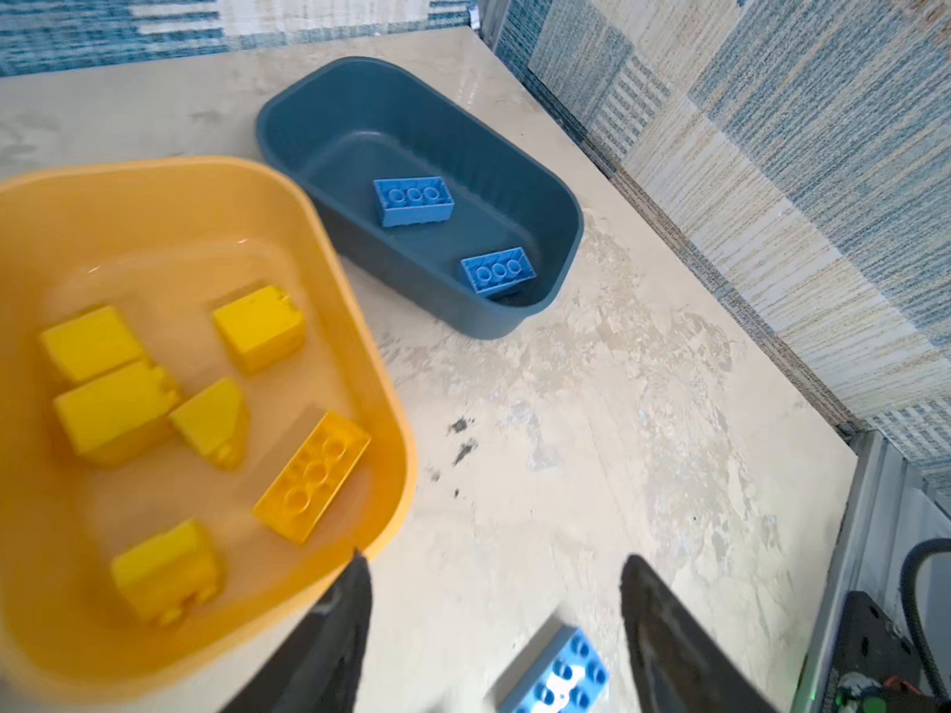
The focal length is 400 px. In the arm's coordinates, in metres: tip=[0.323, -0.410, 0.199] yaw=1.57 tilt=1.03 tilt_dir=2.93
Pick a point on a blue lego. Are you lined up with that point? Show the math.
Blue lego: pixel (412, 199)
Spot straight below the gripper: (390, 587)
Gap right in the picture ~ -0.018 m, after correcting for the viewing angle (in raw pixels, the point is right of the landing spot)
Gap up in the picture ~ 0.273 m
Picture right, in the arm's axes = (cos(yaw), sin(yaw)) = (cos(1.57), sin(1.57)) = (0.001, 1.000)
Picture up, in the arm's axes = (-sin(yaw), cos(yaw)) = (-1.000, 0.001)
Move = gap right * picture right + gap up * picture up = -0.018 * (0.001, 1.000) + 0.273 * (-1.000, 0.001) = (-0.273, -0.018) m
Target = tip + move = (0.323, -0.410) + (-0.273, -0.018) = (0.050, -0.428) m
Length of the move = sqrt((-0.273)**2 + (-0.018)**2) = 0.274 m
Lined up (within 0.02 m)? 0.274 >= 0.02, so no
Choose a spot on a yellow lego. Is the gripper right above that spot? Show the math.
Yellow lego: pixel (289, 508)
Spot straight below the gripper: (390, 587)
Gap right in the picture ~ -0.062 m
Gap up in the picture ~ 0.035 m
Picture right, in the arm's axes = (cos(yaw), sin(yaw)) = (cos(1.57), sin(1.57)) = (0.001, 1.000)
Picture up, in the arm's axes = (-sin(yaw), cos(yaw)) = (-1.000, 0.001)
Move = gap right * picture right + gap up * picture up = -0.062 * (0.001, 1.000) + 0.035 * (-1.000, 0.001) = (-0.035, -0.062) m
Target = tip + move = (0.323, -0.410) + (-0.035, -0.062) = (0.288, -0.472) m
Length of the move = sqrt((-0.035)**2 + (-0.062)**2) = 0.071 m
Lined up (within 0.02 m)? 0.071 >= 0.02, so no
